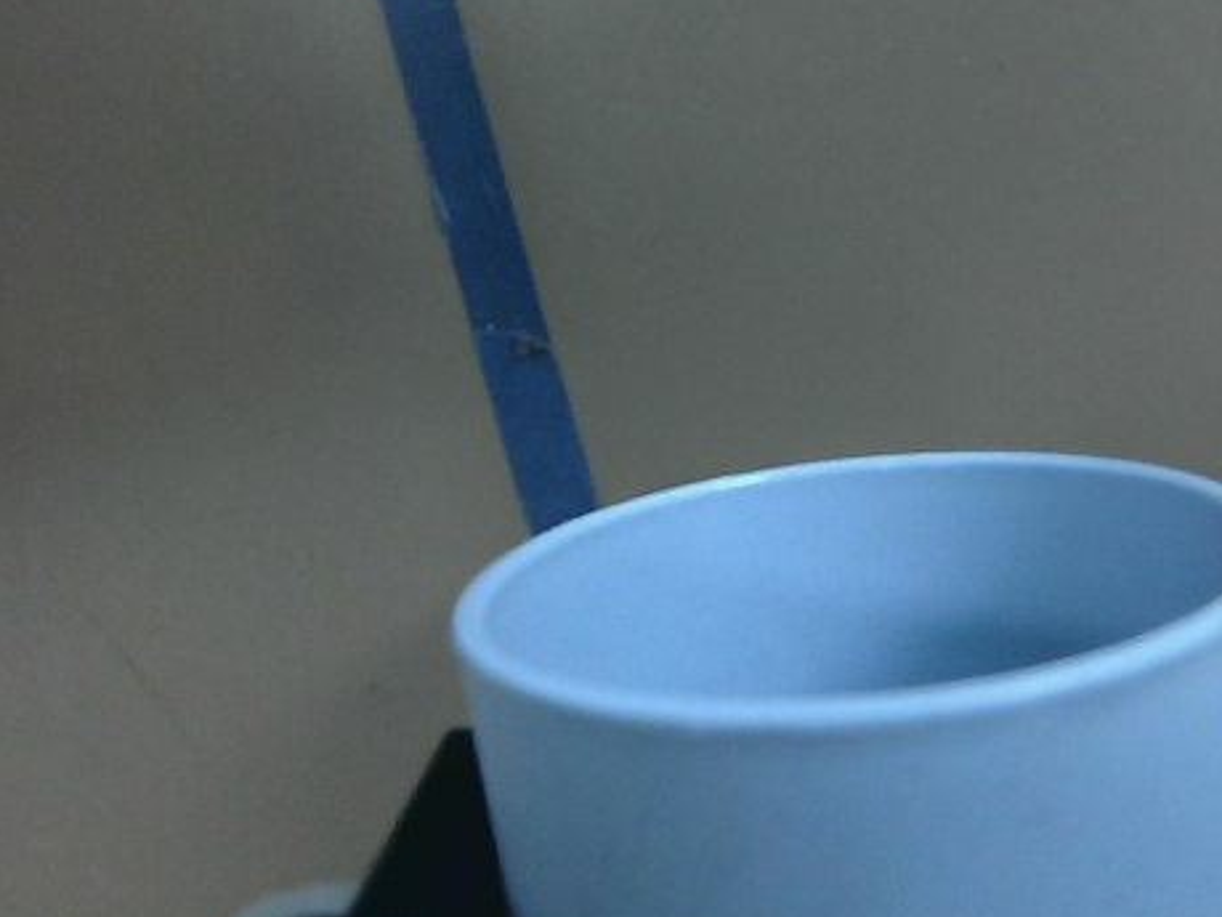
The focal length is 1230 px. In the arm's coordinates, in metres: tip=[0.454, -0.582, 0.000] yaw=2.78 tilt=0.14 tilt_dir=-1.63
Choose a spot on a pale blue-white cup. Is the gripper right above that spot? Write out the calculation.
Pale blue-white cup: pixel (893, 737)
Going straight down, the gripper lands at: (858, 756)
Error right in the image ≈ 0.002 m
Error up in the image ≈ 0.024 m
Image right, in the arm's axes = (cos(yaw), sin(yaw)) = (cos(2.78), sin(2.78)) = (-0.935, 0.354)
Image up, in the arm's axes = (-sin(yaw), cos(yaw)) = (-0.354, -0.935)
Move = error right * image right + error up * image up = 0.002 * (-0.935, 0.354) + 0.024 * (-0.354, -0.935) = (-0.010, -0.022) m
New position = tip + move = (0.454, -0.582) + (-0.010, -0.022) = (0.444, -0.604) m
Length of the move = sqrt((-0.010)^2 + (-0.022)^2) = 0.024 m
Lined up (within 0.02 m)? 0.024 >= 0.02, so no
